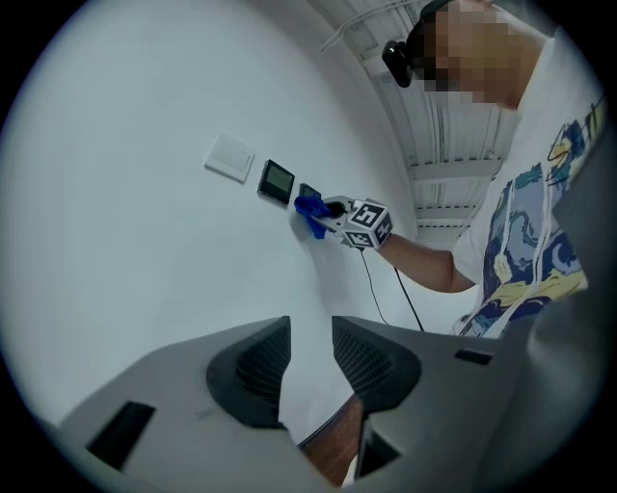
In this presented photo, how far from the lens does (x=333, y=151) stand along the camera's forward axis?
0.517m

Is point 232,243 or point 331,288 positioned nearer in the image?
point 232,243

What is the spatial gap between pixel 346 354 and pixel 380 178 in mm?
1146

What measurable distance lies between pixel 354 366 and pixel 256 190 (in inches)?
13.42

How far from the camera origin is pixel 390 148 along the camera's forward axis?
4.143 feet

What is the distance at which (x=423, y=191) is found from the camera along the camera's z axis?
101.23 inches

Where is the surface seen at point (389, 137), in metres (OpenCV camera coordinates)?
(0.830, -1.127, 1.182)

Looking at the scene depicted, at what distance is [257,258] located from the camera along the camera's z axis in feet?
1.026

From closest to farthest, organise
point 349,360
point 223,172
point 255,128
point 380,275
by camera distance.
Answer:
point 349,360
point 223,172
point 255,128
point 380,275

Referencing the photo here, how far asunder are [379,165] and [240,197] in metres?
1.067

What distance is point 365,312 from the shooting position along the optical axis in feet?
2.529

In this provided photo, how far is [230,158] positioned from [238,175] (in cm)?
4.0

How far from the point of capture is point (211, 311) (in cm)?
23.6

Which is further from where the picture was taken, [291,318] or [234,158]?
[291,318]

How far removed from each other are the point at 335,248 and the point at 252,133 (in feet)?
1.451

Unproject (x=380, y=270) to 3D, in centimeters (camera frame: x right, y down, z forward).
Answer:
(46.6, 16.0, 89.7)

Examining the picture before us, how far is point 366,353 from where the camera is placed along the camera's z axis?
2.43 inches

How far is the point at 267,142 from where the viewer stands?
31.4 cm

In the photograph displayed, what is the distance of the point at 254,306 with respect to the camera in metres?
0.304

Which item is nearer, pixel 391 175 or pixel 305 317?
pixel 305 317

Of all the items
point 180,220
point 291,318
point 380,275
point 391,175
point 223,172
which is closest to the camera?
point 180,220

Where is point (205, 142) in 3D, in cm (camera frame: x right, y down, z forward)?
(-20.4, -20.5, 21.4)

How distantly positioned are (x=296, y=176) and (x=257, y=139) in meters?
0.143
